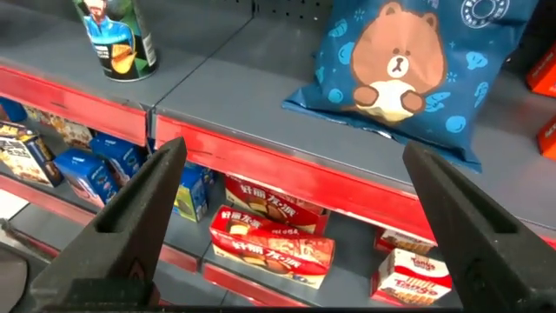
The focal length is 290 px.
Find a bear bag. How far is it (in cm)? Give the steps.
Pixel: (408, 69)
Opposite edges: (328, 25), (493, 81)
Apparent span = √((493 - 328)² + (81 - 25)²) = 174 px
Real span ≈ 15.5 cm
Depth = focal length · real span / apparent span = 290 · 15.5 / 174 = 25.8 cm
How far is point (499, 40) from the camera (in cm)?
24.4
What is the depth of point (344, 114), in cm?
30.4
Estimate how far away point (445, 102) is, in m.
0.248
